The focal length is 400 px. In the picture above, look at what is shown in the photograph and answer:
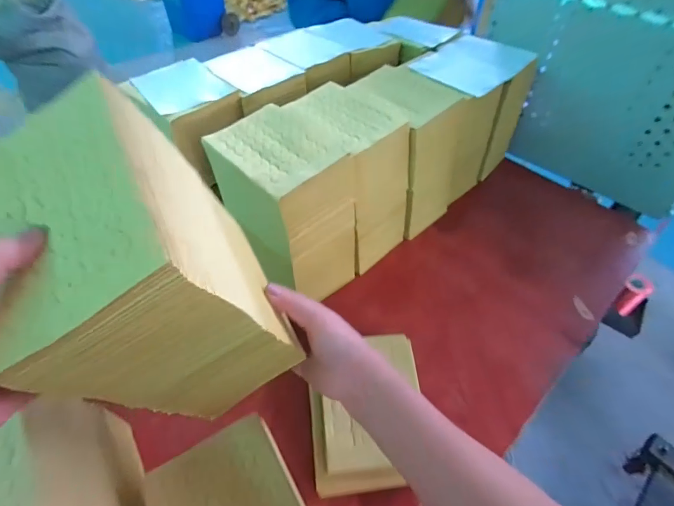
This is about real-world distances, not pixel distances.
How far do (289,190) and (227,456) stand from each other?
0.28 meters

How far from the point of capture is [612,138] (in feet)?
2.55

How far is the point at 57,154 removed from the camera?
0.836 ft

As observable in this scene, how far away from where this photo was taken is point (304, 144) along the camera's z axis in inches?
19.81

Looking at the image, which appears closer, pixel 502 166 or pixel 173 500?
pixel 173 500

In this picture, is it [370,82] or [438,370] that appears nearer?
[438,370]

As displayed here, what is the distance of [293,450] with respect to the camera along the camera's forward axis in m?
0.46

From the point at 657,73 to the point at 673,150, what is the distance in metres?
0.14

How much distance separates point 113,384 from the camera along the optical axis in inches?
10.43

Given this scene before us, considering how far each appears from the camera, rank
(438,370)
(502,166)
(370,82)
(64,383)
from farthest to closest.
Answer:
(502,166), (370,82), (438,370), (64,383)

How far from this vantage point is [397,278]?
627 millimetres

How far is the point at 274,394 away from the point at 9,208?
1.157 ft

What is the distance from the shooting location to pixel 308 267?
560mm

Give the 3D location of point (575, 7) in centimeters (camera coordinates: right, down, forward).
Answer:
(43.3, -44.4, 71.9)

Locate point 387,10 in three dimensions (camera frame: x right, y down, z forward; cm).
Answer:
(14.4, -68.5, 112.1)

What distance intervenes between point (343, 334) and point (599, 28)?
2.462 feet

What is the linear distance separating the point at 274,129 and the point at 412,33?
0.42 metres

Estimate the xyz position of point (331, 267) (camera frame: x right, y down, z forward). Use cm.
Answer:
(-0.8, 2.2, 59.5)

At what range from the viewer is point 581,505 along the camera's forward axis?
1.22 m

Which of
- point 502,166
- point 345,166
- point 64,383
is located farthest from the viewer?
point 502,166

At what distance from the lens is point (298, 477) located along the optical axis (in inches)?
17.53

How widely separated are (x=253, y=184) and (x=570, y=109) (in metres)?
0.70

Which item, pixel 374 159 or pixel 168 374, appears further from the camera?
pixel 374 159
